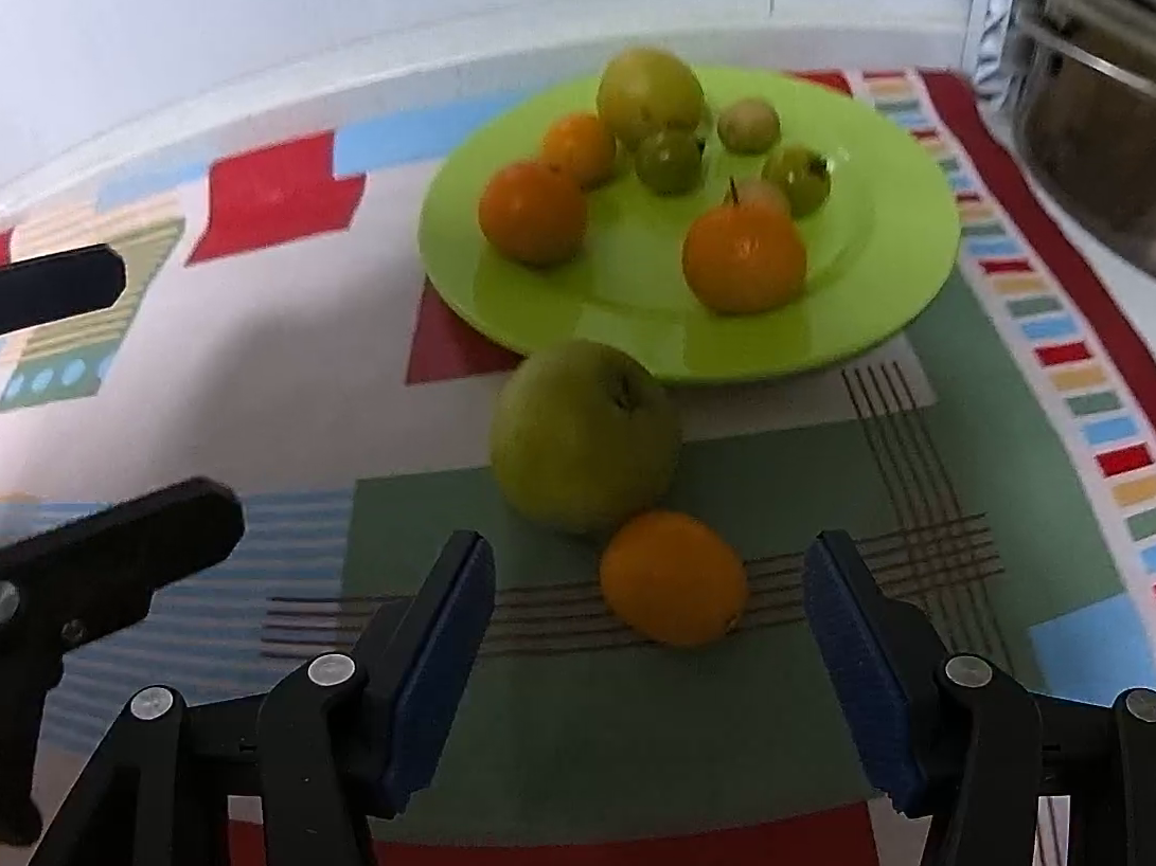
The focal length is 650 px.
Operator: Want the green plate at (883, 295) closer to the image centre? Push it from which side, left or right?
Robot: Right
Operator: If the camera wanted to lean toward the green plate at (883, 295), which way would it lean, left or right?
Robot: Right
